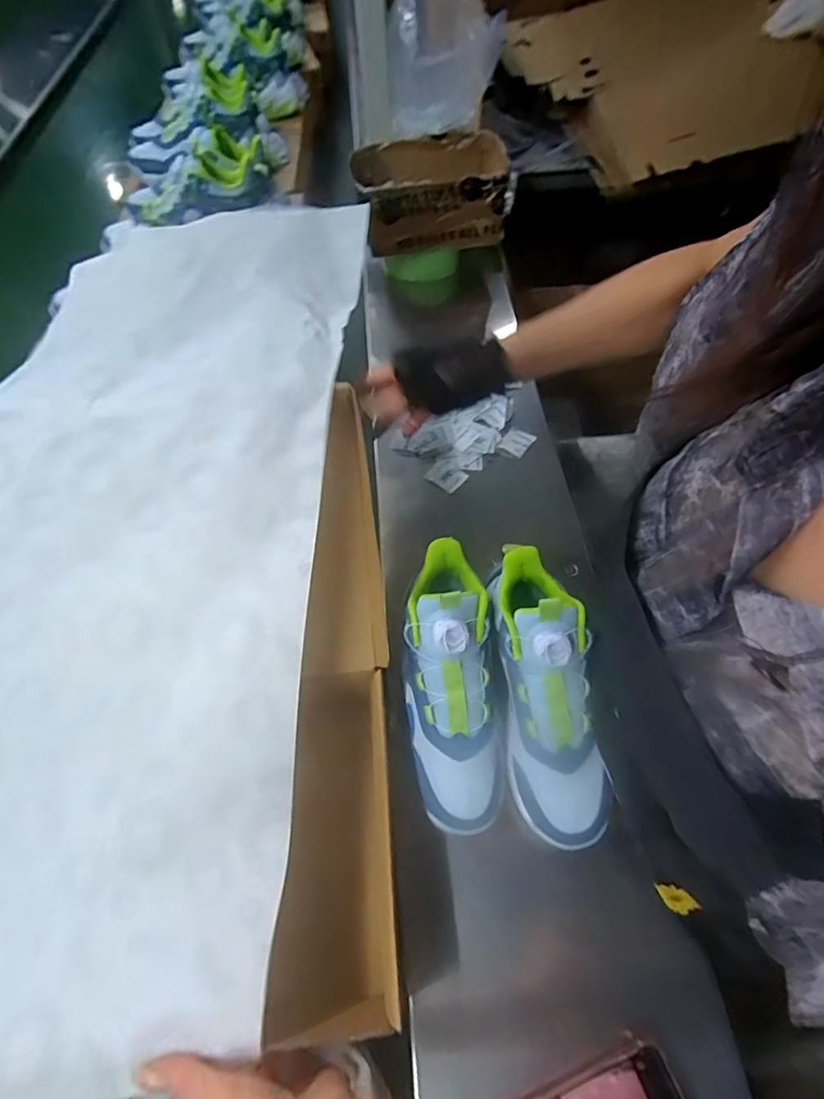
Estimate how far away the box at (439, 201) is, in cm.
84.0
